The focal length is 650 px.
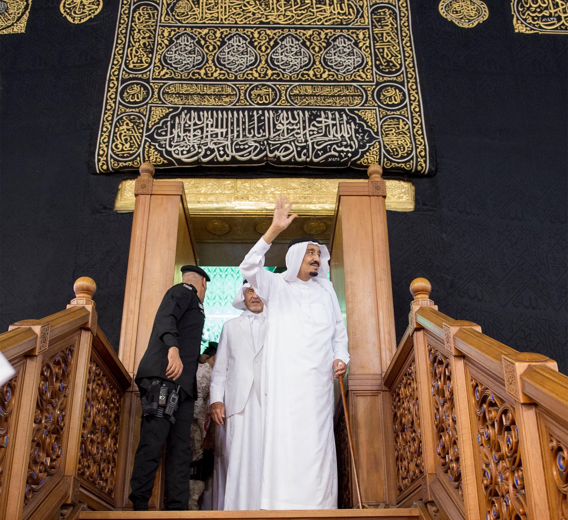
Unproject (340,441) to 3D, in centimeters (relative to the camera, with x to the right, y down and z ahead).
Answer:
(37, 118, 419)

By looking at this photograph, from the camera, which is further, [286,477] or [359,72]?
[359,72]

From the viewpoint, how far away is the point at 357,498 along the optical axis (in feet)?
11.3

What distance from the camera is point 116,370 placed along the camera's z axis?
11.3ft

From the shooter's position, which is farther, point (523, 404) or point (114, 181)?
point (114, 181)

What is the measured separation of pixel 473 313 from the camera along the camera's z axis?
4809 mm

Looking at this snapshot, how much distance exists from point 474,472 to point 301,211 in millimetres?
3117

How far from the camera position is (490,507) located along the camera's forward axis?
2072 millimetres

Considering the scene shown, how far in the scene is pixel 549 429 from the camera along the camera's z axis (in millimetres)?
1708

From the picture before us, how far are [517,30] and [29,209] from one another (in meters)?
4.64

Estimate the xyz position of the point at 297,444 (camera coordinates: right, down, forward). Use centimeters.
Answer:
(7, 96, 335)

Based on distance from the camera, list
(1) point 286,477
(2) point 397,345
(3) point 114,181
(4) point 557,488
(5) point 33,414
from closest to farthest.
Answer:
(4) point 557,488 < (5) point 33,414 < (1) point 286,477 < (2) point 397,345 < (3) point 114,181

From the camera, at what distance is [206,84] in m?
5.65

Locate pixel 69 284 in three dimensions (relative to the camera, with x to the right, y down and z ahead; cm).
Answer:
(-162, 18, 488)

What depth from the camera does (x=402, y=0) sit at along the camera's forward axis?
619cm

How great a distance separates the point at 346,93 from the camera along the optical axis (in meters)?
5.61

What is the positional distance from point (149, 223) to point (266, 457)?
182cm

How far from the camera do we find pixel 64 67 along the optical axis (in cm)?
577

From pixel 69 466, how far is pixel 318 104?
149 inches

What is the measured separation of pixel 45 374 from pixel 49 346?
0.11 m

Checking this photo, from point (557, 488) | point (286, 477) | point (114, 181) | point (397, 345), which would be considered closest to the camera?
point (557, 488)

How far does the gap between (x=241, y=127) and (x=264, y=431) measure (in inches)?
109

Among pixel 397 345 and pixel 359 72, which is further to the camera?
pixel 359 72
